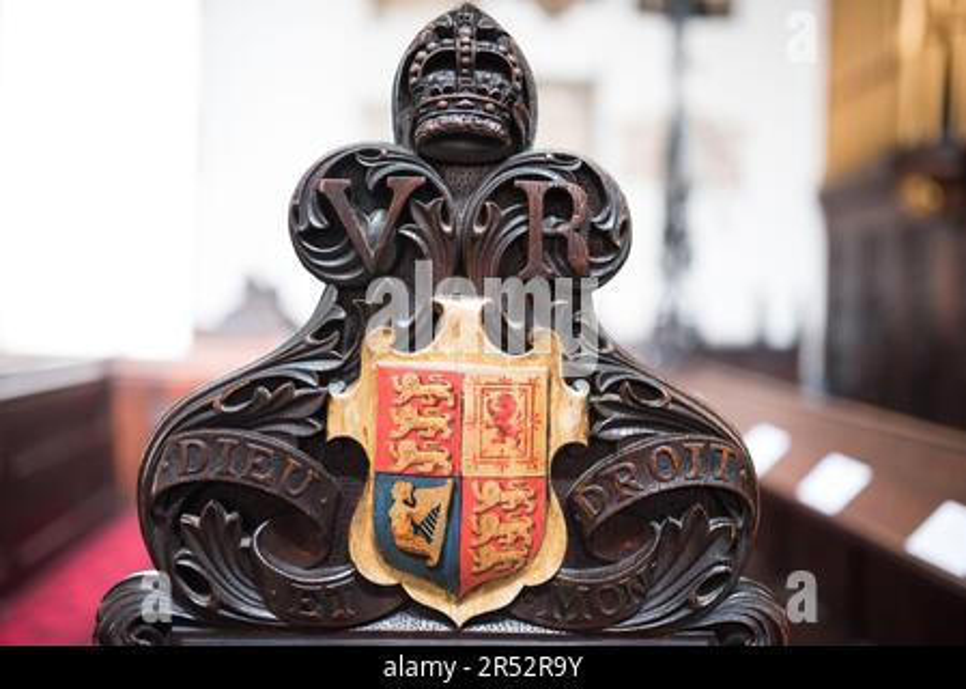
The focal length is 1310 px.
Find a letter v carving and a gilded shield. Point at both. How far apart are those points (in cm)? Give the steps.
Letter v carving: pixel (379, 222), depth ≈ 85.5 cm
Gilded shield: pixel (459, 463), depth ≈ 84.3 cm
Offset across the image ≈ 16.5 cm
Depth offset = 85.5 - 84.3 = 1.2 cm
Straight-line distance = √(offset across the image² + depth offset²) = √(16.5² + 1.2²) = 16.5 cm
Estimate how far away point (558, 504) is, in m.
0.86
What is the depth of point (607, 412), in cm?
86.5
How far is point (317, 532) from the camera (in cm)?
85.8
